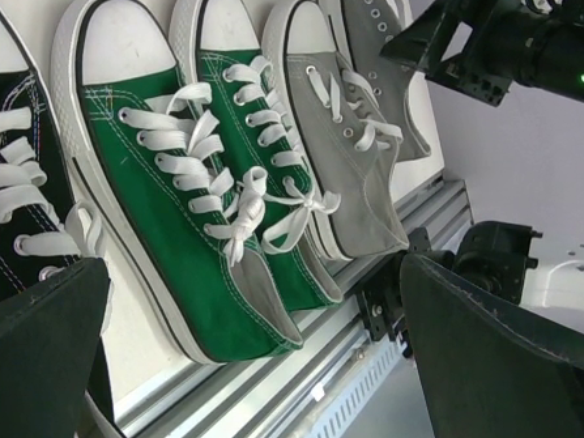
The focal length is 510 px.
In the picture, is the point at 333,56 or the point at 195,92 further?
the point at 333,56

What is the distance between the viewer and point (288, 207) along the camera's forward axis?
372mm

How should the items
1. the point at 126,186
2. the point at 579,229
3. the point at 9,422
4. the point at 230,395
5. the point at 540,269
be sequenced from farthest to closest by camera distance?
1. the point at 579,229
2. the point at 540,269
3. the point at 230,395
4. the point at 126,186
5. the point at 9,422

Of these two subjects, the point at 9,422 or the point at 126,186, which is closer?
the point at 9,422

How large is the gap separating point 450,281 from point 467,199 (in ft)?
2.630

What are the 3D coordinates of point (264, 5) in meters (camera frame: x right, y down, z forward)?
(-0.026, -0.199, 0.470)

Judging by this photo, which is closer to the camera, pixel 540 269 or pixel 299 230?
pixel 299 230

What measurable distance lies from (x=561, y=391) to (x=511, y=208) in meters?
0.839

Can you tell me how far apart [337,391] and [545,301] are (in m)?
0.221

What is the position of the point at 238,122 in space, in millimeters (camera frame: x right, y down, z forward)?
(-39, -69, 362)

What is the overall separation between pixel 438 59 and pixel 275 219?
0.225 metres

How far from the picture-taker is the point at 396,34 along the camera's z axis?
522 mm

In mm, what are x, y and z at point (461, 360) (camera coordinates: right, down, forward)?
(34, 29, 108)

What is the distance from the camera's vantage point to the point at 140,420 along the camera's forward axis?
0.326 metres

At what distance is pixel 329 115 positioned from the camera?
457 mm

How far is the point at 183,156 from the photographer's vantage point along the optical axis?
0.297 meters

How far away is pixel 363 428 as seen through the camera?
1.796 ft

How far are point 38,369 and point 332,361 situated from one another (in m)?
0.433

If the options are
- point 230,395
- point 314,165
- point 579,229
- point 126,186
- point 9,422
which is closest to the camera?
point 9,422

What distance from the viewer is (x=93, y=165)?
28.5 centimetres

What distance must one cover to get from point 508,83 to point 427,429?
439 millimetres

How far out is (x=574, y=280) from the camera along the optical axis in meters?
0.504

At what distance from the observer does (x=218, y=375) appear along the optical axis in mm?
385
